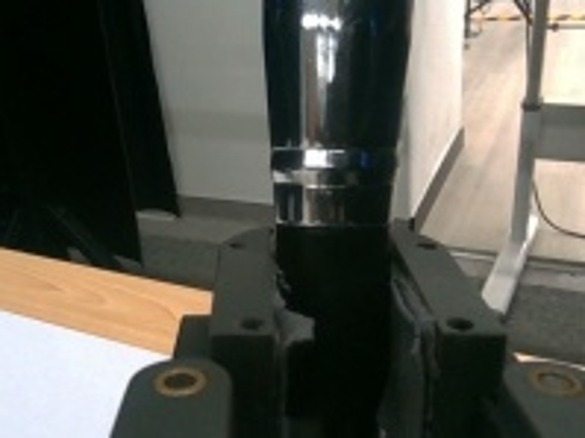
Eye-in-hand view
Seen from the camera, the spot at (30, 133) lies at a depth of 147 cm.
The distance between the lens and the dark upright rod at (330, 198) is 9 cm.
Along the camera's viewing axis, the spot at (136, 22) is 183 cm out.
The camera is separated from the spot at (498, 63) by 352 cm.
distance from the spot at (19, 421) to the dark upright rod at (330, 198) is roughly 33 cm
